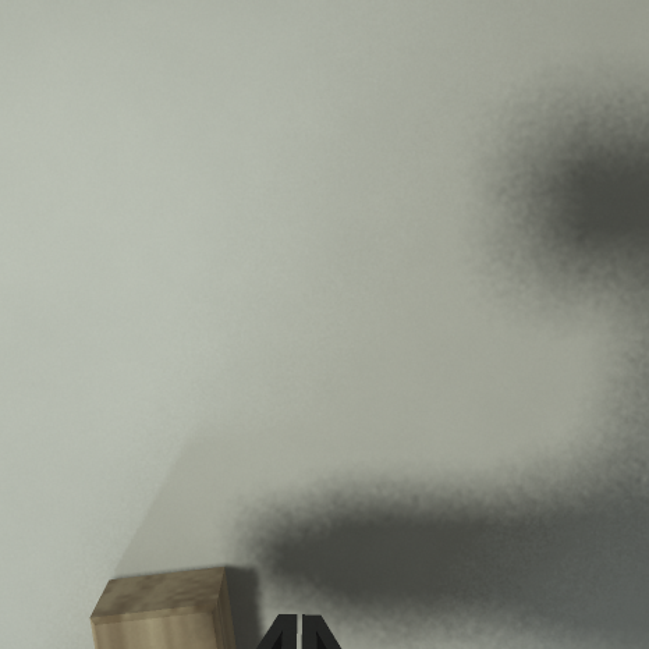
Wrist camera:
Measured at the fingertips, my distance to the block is 1.7 inches.
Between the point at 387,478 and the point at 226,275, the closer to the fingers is the point at 387,478.
